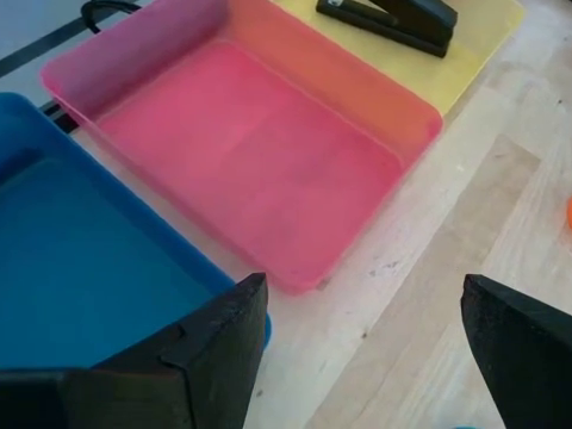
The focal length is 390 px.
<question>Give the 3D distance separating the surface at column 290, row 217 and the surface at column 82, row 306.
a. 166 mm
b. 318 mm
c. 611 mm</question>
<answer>a.</answer>
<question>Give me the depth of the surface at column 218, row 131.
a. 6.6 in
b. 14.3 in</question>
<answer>b.</answer>
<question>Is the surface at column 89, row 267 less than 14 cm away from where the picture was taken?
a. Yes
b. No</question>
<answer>b.</answer>
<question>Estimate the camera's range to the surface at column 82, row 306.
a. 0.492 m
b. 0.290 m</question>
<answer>b.</answer>
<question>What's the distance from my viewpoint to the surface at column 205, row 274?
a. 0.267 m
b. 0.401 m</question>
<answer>a.</answer>
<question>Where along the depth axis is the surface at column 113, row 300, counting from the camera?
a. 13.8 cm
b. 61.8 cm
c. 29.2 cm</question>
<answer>c.</answer>
